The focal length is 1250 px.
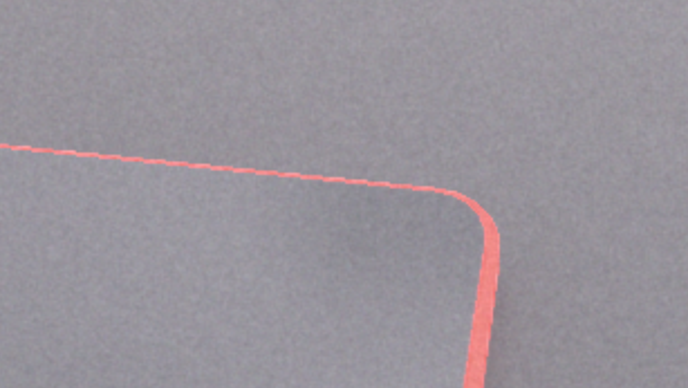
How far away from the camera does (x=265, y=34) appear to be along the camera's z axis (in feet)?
0.73

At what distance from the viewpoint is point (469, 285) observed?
17.3cm

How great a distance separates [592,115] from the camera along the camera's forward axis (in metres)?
0.20

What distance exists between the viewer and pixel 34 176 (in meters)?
0.19

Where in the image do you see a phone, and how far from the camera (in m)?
(77, 330), 0.174 m

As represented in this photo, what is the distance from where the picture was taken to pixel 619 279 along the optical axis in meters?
0.18

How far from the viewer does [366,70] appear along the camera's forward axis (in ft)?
0.70

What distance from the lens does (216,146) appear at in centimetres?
20.5
